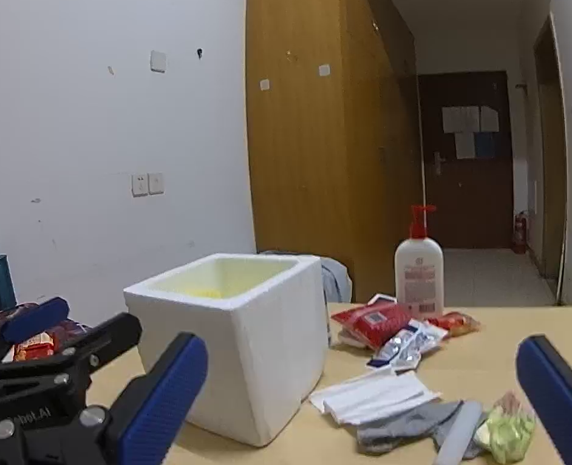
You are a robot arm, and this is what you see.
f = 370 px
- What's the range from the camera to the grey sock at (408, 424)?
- That's 33.5 cm.
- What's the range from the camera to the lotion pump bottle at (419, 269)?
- That's 57.5 cm.
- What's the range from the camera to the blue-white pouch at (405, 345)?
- That's 48.5 cm.
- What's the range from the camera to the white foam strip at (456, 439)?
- That's 28.1 cm.
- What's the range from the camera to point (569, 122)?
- That's 170.7 cm.
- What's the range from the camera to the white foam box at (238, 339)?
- That's 32.0 cm.
